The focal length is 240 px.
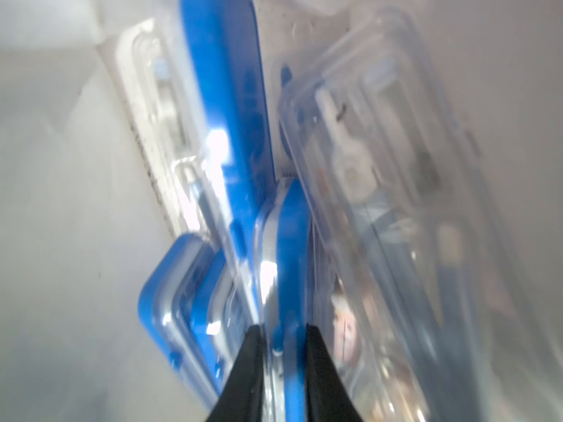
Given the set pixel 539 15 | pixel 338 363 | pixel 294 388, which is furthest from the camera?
pixel 338 363

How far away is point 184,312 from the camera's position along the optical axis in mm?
100

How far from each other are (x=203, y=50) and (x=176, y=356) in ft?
0.34

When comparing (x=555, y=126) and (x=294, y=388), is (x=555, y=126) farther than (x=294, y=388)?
No

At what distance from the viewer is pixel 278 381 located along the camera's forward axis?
0.268ft

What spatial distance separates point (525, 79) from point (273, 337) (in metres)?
0.10

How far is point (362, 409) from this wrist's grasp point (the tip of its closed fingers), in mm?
93

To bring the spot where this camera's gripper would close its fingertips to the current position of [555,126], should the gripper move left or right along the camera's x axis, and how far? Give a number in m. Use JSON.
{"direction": "right", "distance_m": 0.068}

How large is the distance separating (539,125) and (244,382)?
0.10 metres

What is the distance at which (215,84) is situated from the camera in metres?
0.07

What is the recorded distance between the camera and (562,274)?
0.218 feet

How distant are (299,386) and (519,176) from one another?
0.09 metres

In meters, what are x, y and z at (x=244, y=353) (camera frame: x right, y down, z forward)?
(-0.012, 0.044, 0.079)

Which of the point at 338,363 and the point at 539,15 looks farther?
the point at 338,363

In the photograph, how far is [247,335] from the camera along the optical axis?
0.283 ft

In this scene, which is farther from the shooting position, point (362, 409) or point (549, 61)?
point (362, 409)

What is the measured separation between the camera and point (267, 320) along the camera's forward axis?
0.259 feet

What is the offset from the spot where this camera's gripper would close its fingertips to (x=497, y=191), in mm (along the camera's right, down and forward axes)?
(67, -55, -22)

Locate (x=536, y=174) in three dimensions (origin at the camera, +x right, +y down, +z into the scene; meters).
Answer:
(0.071, -0.009, 0.064)

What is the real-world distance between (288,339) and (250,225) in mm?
37

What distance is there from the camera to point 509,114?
6.5 cm

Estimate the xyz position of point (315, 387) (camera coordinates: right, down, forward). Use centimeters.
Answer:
(1.0, 4.6, 6.7)

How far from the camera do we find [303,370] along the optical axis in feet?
0.26

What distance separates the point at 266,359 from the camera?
0.08m

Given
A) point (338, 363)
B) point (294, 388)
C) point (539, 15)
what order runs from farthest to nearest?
point (338, 363) > point (294, 388) > point (539, 15)

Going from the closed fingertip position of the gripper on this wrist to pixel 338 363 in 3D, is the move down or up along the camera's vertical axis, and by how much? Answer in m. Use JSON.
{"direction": "down", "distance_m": 0.034}
